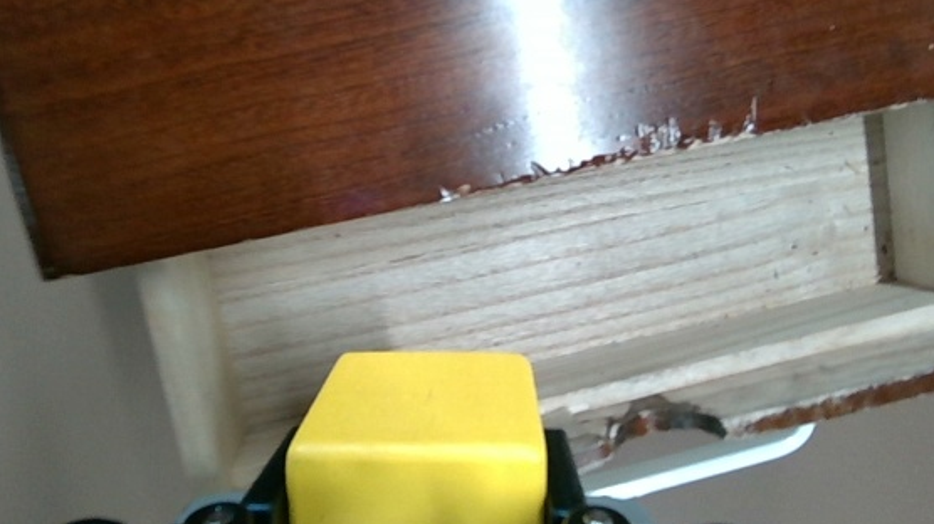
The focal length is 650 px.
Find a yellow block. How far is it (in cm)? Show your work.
Pixel: (415, 455)
Edge pixels: (289, 490), (545, 490)
Apparent size = 545 − 289 = 256 px
True size ≈ 4.9 cm
Depth = focal length × true size / apparent size = 650 × 4.9 / 256 = 12.4 cm
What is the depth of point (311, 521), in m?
0.12
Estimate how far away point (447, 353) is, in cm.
16.9
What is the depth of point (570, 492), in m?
0.12
